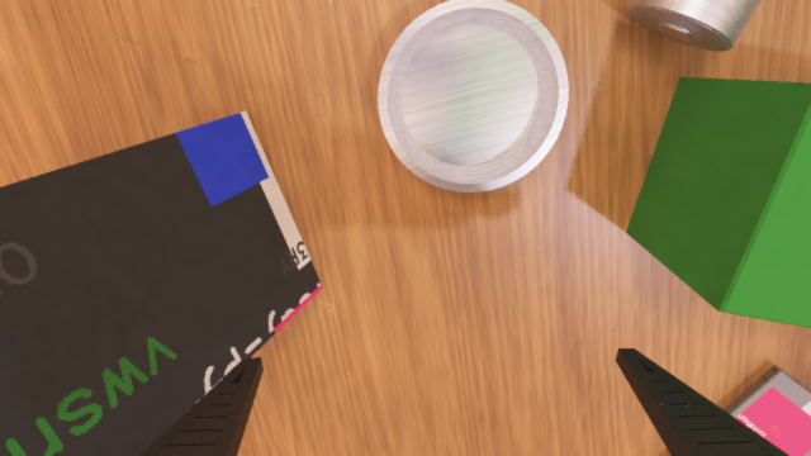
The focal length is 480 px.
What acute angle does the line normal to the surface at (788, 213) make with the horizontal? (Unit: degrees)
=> Approx. 90°
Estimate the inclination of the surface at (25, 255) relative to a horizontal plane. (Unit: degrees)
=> Approx. 68°
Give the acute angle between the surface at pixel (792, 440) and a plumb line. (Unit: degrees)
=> Approx. 71°
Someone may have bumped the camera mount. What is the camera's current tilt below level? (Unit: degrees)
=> Approx. 71°
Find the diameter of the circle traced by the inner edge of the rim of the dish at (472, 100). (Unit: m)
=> Approx. 0.06 metres
